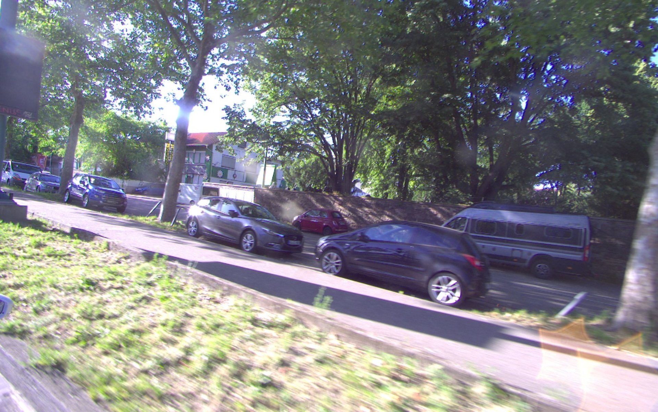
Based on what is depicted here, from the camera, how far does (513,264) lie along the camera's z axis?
13685 mm

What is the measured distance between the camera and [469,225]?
47.9ft

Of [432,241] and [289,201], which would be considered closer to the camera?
[432,241]

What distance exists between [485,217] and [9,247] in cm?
1476

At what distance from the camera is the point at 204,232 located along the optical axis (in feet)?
34.7

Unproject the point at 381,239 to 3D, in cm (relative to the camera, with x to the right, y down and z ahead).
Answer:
(111, 51, 729)

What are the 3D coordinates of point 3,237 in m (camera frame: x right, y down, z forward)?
(-6.08, 0.39, 6.28)

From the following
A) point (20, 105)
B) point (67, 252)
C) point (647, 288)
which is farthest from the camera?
point (20, 105)

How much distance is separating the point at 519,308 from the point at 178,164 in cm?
1187

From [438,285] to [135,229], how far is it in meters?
8.49

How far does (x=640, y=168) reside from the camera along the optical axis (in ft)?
53.2

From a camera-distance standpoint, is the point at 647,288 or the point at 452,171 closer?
the point at 647,288

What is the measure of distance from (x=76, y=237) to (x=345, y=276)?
5.82m

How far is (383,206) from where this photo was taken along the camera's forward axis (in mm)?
20001

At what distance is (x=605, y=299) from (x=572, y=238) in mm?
3220

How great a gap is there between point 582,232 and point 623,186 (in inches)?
245

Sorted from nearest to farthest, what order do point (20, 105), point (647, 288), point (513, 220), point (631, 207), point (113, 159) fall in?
point (647, 288) → point (20, 105) → point (513, 220) → point (631, 207) → point (113, 159)

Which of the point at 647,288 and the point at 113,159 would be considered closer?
the point at 647,288

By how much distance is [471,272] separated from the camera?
601cm

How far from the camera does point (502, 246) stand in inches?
546

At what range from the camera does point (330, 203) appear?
2214 cm

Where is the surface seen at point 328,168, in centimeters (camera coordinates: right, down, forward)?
(-14, -383, 2902)

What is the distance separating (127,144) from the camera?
134 feet
